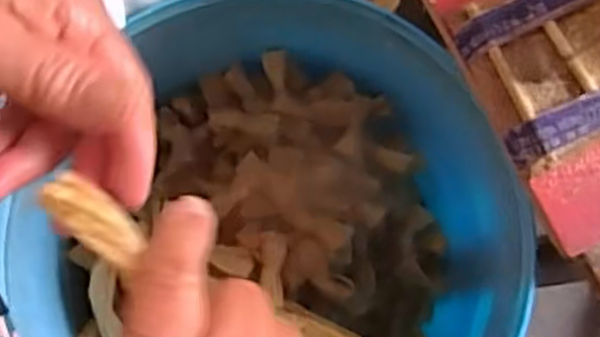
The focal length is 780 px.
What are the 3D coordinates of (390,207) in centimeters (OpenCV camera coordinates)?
(7.0, 3.0, 60.1)

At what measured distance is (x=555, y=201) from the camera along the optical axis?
0.358 meters

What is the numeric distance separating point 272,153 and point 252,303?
282 millimetres

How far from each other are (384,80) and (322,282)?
0.147m

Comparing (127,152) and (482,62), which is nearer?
(127,152)

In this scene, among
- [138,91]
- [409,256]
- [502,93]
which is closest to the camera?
[138,91]

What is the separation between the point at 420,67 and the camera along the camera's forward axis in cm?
48.4

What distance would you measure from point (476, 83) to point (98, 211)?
18.7 centimetres

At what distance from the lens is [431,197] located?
0.632m

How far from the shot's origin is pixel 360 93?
573mm

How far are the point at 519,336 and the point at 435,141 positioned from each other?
0.172 metres

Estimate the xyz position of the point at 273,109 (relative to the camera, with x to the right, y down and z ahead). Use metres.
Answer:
(-0.018, -0.041, 0.543)

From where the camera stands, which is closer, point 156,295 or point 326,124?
point 156,295

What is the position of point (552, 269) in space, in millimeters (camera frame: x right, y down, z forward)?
(156, 63, 473)

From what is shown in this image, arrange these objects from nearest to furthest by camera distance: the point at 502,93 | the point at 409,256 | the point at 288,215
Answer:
the point at 502,93, the point at 288,215, the point at 409,256

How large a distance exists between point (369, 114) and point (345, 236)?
0.312 ft

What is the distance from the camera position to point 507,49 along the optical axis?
0.354m

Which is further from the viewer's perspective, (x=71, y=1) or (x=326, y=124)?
(x=326, y=124)

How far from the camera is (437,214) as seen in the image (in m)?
0.634

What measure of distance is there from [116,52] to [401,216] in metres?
0.361

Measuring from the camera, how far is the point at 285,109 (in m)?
0.545

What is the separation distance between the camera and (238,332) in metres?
0.253

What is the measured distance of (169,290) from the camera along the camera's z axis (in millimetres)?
248
